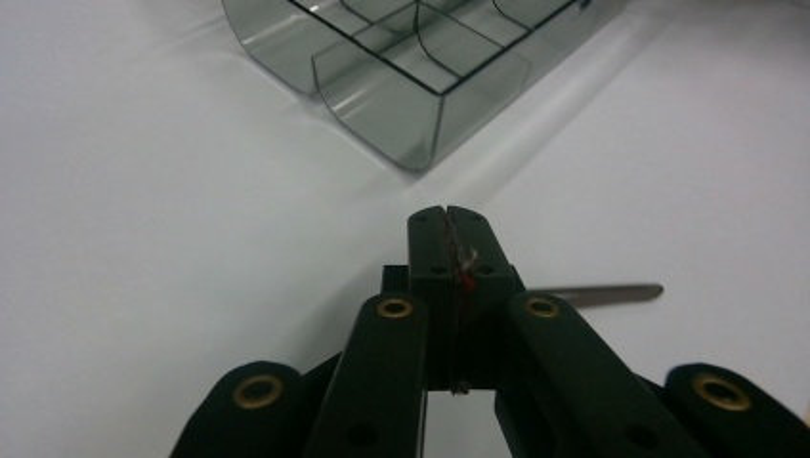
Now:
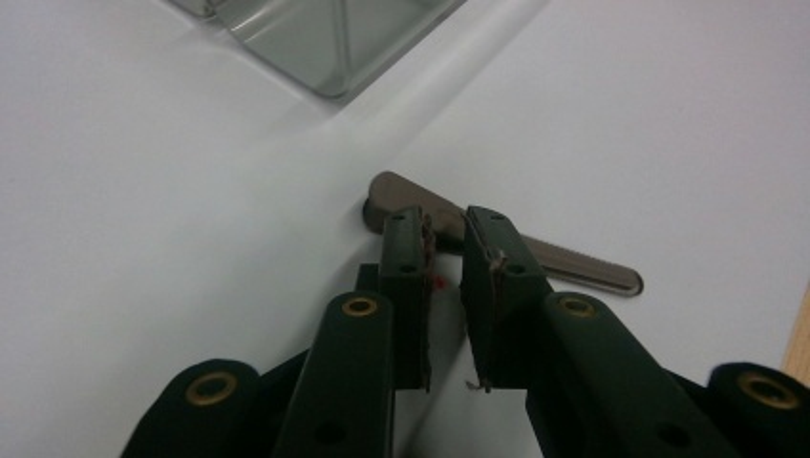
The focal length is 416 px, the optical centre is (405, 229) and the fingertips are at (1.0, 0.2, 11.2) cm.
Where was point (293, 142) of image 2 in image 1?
[376, 205]
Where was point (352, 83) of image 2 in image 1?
[432, 162]
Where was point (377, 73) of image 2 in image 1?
[449, 152]
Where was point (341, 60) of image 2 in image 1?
[427, 144]
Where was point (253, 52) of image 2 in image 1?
[346, 127]
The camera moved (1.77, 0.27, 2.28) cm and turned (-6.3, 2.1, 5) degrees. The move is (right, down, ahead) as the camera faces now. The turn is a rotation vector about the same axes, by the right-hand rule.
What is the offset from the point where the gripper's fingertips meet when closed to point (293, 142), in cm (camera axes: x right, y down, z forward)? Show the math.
In image 1: (376, 205)
Lens distortion: small
Corrected for the turn = (376, 205) rotated by (6.3, -2.1, -5) degrees = (356, 162)
Shift in x = 356 - 293 = 63 px
Pixels from centre = 356 - 405 = -49 px
Depth = (focal length × move right - pixels from centre × move ahead) / shift = (416 × 1.77 - (-49) × 2.28) / 63 = (736.32 - (-111.72)) / 63 = 848.04 / 63 = 13.5 cm
Right of the camera = (x - centre x) × depth / focal length = (293 - 405) × 13.5 / 416 = -3.6 cm
Down from the camera = (y - centre y) × depth / focal length = (142 - 229) × 13.5 / 416 = -2.8 cm
Offset = (right, down, depth) - fingertips = (-3.6, -2.8, 13.5) - (1.0, 0.2, 11.2) = (-4.6, -3.0, 2.3) cm
Would the fingertips close on that exact spot? no
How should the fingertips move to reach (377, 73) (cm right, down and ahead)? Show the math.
In image 1: (449, 152)
Lens distortion: small
Corrected for the turn = (449, 152) rotated by (6.3, -2.1, -5) degrees = (426, 101)
Shift in x = 426 - 377 = 49 px
Pixels from centre = 426 - 405 = 21 px
Depth = (focal length × move right - pixels from centre × move ahead) / shift = (416 × 1.77 - 21 × 2.28) / 49 = (736.32 - 47.88) / 49 = 688.44 / 49 = 14.0 cm
Right of the camera = (x - centre x) × depth / focal length = (377 - 405) × 14.0 / 416 = -0.9 cm
Down from the camera = (y - centre y) × depth / focal length = (73 - 229) × 14.0 / 416 = -5.2 cm
Offset = (right, down, depth) - fingertips = (-0.9, -5.2, 14.0) - (1.0, 0.2, 11.2) = (-1.9, -5.4, 2.8) cm
Would the fingertips close on that exact spot? no
